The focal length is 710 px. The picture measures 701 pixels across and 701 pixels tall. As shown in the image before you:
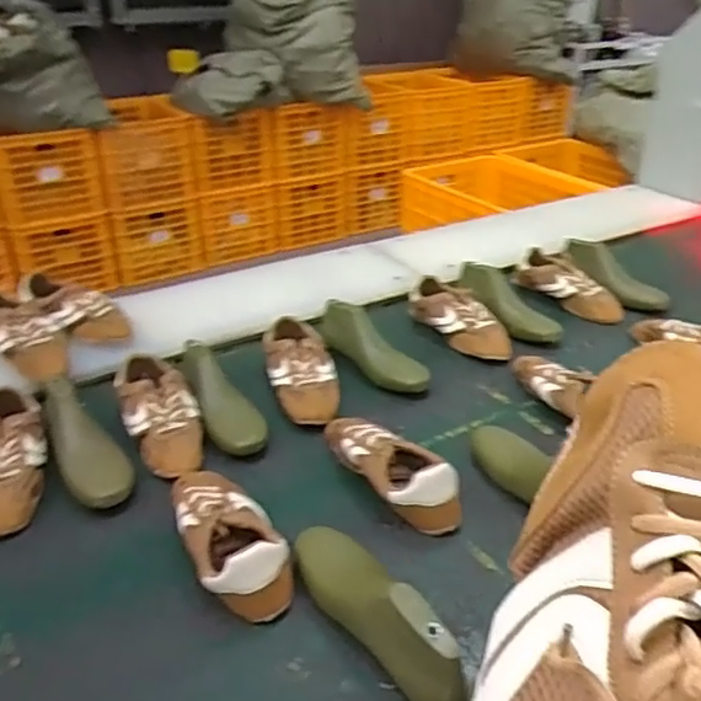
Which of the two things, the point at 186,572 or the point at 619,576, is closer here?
the point at 619,576

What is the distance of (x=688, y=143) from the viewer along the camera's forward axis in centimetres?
202.9

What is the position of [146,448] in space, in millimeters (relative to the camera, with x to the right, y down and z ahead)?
(-291, 140, 1015)

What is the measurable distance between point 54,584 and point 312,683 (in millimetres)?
345

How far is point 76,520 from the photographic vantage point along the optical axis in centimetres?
93.7

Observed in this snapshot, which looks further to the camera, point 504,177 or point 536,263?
point 504,177

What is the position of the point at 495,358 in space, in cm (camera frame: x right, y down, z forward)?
(26.4, 1.5, 129.7)

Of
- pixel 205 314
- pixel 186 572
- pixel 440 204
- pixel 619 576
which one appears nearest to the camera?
pixel 619 576

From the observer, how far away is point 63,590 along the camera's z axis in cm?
85.2

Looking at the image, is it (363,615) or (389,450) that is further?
(389,450)

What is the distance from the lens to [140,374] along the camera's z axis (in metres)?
1.120

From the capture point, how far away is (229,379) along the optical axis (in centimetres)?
114.7

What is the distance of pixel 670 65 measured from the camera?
1.988 metres

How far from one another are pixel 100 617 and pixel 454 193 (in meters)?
1.811

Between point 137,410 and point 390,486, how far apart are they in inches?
16.35

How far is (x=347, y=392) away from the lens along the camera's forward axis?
1269 mm

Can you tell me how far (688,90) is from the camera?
1973mm

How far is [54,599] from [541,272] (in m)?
1.142

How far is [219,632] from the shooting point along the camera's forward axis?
0.808m

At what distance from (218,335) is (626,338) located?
0.796 meters

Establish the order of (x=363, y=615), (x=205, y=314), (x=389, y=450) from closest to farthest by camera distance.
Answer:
(x=363, y=615)
(x=389, y=450)
(x=205, y=314)

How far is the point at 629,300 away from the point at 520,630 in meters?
1.351

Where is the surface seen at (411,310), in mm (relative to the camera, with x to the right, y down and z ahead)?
(125, -82, 1455)
